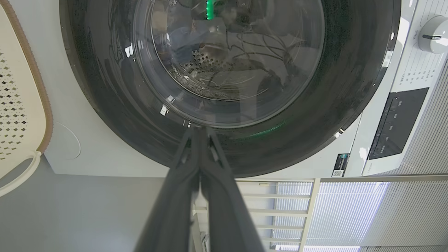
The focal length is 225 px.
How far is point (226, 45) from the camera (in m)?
0.361
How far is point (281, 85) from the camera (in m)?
0.367
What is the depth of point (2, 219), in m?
0.421
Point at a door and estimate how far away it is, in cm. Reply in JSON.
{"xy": [348, 71], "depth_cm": 31.4}
